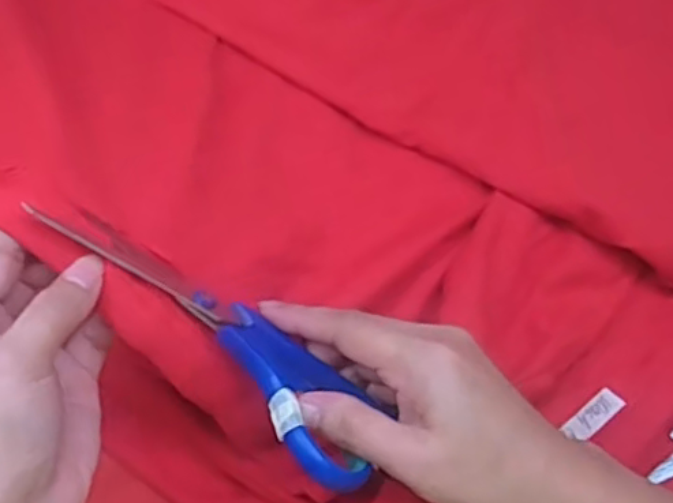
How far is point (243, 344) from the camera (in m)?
0.320
